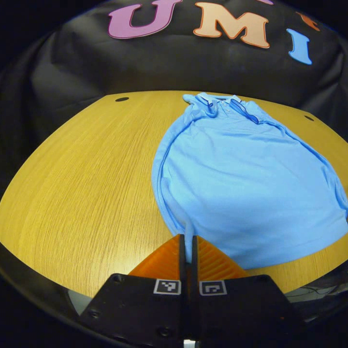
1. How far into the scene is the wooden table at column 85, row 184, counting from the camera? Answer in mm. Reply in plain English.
About 201 millimeters.
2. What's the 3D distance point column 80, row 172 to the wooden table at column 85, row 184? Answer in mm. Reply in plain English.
35 millimeters
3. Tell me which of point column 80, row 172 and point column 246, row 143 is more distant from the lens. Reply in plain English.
It's point column 246, row 143.
